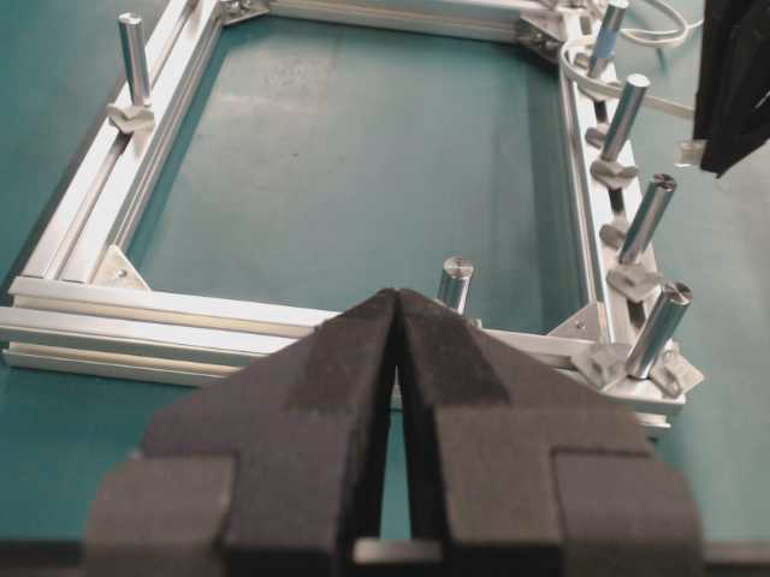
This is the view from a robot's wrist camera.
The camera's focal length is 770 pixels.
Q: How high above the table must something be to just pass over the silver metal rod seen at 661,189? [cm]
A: 8.1 cm
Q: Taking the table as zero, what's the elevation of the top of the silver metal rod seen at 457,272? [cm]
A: 7.9 cm
